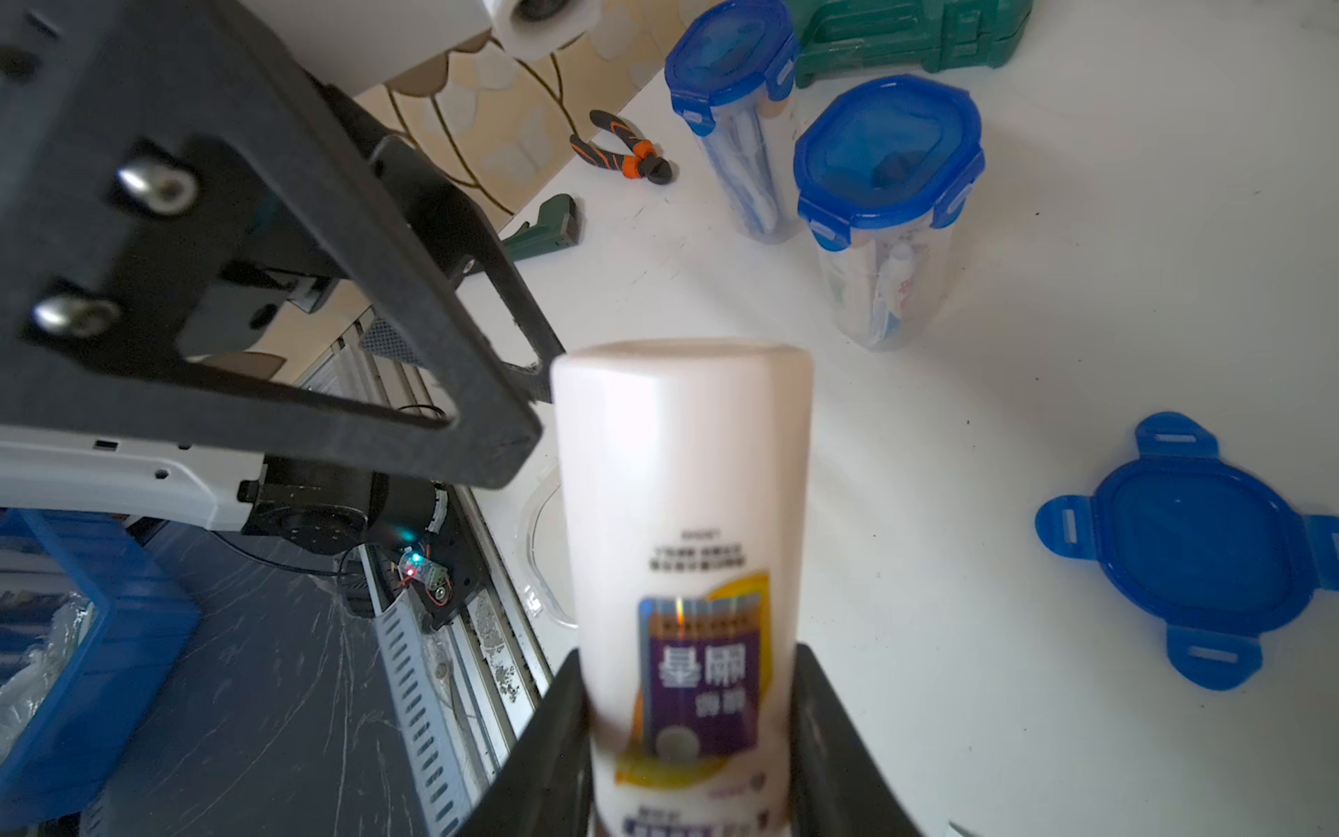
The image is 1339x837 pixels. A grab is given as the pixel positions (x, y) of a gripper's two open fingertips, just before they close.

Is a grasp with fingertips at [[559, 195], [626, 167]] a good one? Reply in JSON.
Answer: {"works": false, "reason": "finger_hits_object"}

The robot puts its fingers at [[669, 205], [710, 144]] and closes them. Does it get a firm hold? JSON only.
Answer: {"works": false, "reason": "misses"}

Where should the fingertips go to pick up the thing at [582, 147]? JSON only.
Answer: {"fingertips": [[580, 174], [650, 137]]}

